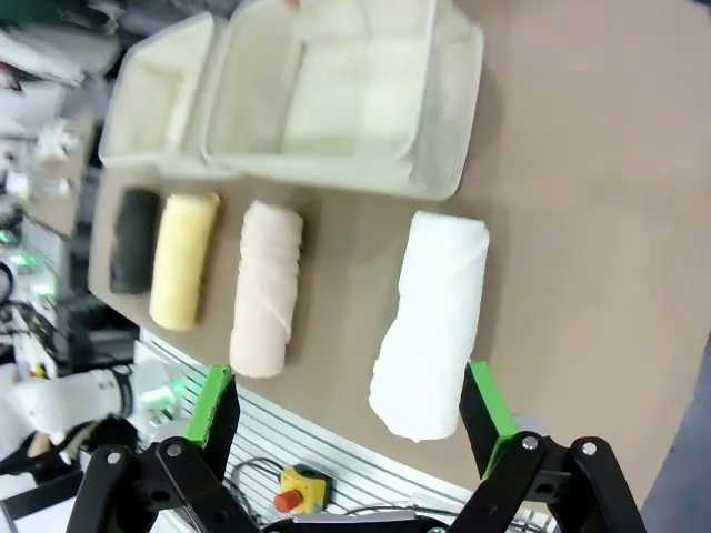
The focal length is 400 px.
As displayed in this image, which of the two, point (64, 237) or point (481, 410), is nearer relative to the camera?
point (481, 410)

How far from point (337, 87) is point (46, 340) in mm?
2071

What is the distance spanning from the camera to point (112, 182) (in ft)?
2.749

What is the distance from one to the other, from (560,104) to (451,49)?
0.419ft

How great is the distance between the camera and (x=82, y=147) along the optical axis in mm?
1448

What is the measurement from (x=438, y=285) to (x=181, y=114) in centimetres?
60.9

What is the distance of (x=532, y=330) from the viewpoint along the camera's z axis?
1.213ft

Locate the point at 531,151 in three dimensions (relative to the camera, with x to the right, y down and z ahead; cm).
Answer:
(17.8, -12.5, 36.8)

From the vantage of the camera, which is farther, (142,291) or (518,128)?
(142,291)

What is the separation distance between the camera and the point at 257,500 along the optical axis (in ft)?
2.520

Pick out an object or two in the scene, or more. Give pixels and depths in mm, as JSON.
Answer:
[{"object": "white towel", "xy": [433, 322], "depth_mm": 352}, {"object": "red button", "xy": [291, 495], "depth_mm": 621}]

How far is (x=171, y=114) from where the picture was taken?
68.4 centimetres

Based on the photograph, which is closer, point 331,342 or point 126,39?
point 331,342

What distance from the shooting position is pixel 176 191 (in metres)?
0.678

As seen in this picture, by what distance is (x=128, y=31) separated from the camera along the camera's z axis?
1538mm

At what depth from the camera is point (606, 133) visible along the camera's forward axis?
1.073 feet

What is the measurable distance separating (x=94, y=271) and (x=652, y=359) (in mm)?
1117

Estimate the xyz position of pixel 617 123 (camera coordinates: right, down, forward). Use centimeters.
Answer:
(25.9, -15.0, 32.0)
